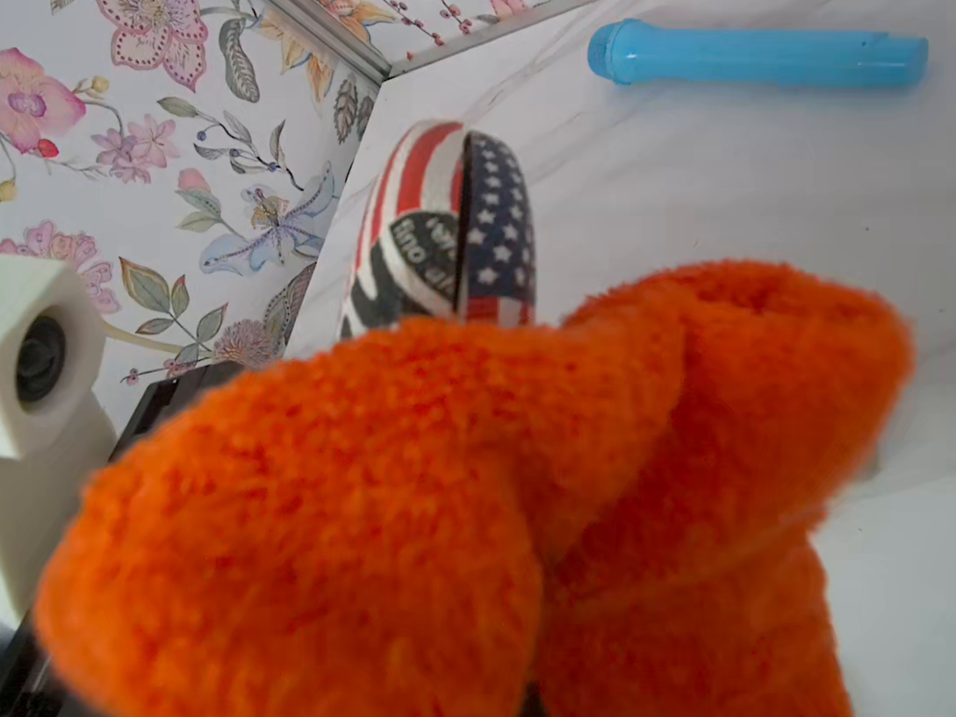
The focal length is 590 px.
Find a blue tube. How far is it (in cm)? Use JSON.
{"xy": [636, 53], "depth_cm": 46.3}
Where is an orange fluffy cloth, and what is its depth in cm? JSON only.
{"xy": [449, 514], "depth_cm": 5.8}
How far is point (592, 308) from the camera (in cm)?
7.9
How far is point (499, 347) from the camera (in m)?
0.066
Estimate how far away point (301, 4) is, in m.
0.829
